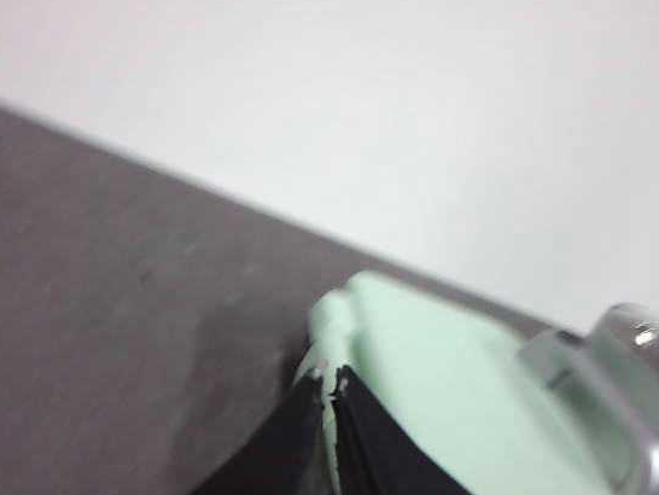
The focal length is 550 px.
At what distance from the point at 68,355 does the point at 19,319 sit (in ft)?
0.137

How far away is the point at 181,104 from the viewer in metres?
0.681

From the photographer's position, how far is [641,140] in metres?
0.773

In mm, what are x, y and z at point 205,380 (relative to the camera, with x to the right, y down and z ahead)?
(-85, 91, 374)

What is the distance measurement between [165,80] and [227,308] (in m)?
0.339

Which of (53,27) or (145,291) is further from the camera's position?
(53,27)

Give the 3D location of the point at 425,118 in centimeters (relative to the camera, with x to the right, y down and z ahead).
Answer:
(12.7, -17.0, 72.6)

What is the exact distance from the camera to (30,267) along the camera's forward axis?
40.4 centimetres

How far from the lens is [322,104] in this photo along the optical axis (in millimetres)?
703

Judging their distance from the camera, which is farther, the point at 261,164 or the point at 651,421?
the point at 261,164

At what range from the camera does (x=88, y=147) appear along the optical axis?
2.203 feet

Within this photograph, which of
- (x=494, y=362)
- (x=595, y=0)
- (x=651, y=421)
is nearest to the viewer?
(x=651, y=421)

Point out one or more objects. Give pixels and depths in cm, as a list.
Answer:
- flat griddle cover (466, 385): 34.0 cm

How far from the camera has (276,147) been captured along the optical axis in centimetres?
71.8

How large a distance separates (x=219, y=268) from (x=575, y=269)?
22.72 inches

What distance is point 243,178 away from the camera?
728mm

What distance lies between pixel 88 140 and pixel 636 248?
79.5 centimetres

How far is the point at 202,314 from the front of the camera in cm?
44.8
